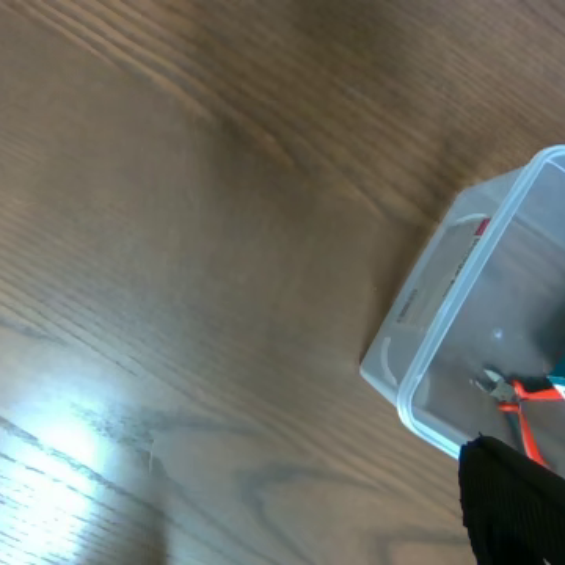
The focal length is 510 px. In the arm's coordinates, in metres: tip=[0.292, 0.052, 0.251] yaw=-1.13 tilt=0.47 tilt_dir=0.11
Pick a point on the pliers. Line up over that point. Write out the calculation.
Pliers: at (509, 393)
Spot straight below the gripper: (182, 327)
Gap right in the picture: about 0.249 m
Gap up in the picture: about -0.052 m
Picture right, in the arm's axes = (cos(yaw), sin(yaw)) = (cos(-1.13), sin(-1.13)) = (0.427, -0.904)
Picture up, in the arm's axes = (-sin(yaw), cos(yaw)) = (0.904, 0.427)
Move = gap right * picture right + gap up * picture up = 0.249 * (0.427, -0.904) + (-0.052) * (0.904, 0.427) = (0.059, -0.247) m
Target = tip + move = (0.292, 0.052) + (0.059, -0.247) = (0.351, -0.195) m
Length of the move = sqrt(0.059^2 + (-0.247)^2) = 0.254 m
Lined up before moving (within 0.02 m)? 0.254 >= 0.02, so no
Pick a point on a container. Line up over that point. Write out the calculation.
Container: at (553, 242)
Spot straight below the gripper: (182, 327)
Gap right in the picture: about 0.282 m
Gap up in the picture: about 0.063 m
Picture right, in the arm's axes = (cos(yaw), sin(yaw)) = (cos(-1.13), sin(-1.13)) = (0.427, -0.904)
Picture up, in the arm's axes = (-sin(yaw), cos(yaw)) = (0.904, 0.427)
Move = gap right * picture right + gap up * picture up = 0.282 * (0.427, -0.904) + 0.063 * (0.904, 0.427) = (0.177, -0.228) m
Target = tip + move = (0.292, 0.052) + (0.177, -0.228) = (0.469, -0.176) m
Length of the move = sqrt(0.177^2 + (-0.228)^2) = 0.289 m
Lined up before moving (within 0.02 m)? 0.289 >= 0.02, so no
